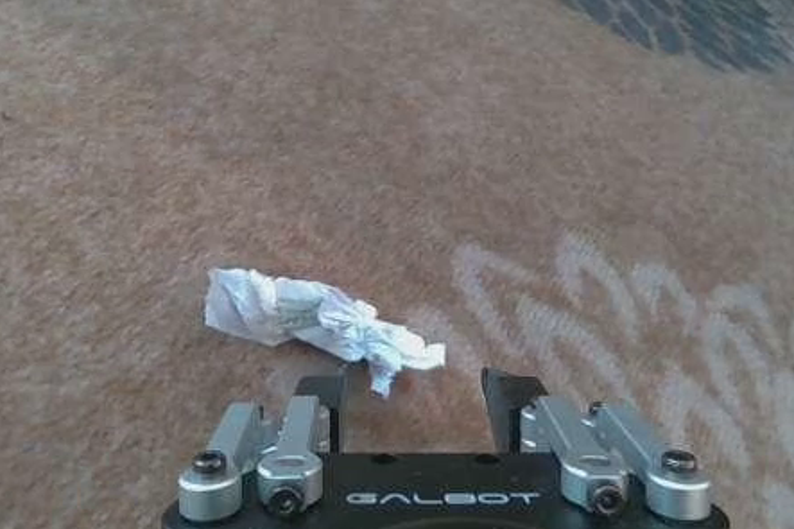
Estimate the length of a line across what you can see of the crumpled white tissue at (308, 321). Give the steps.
Actual span ~ 7.9 cm
Edge pixels: (209, 282), (427, 368)
Apparent span = sqrt((427 - 209)**2 + (368 - 282)**2) = 234 px
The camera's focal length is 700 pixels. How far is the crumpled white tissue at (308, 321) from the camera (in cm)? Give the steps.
Depth = focal length * actual span / apparent span = 700 * 7.9 / 234 = 23.6 cm
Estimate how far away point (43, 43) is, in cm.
28.3
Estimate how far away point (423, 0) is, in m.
0.428
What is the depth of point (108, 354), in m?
0.208
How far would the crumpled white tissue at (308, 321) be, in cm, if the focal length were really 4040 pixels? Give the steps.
Depth = focal length * actual span / apparent span = 4040 * 7.9 / 234 = 136.4 cm
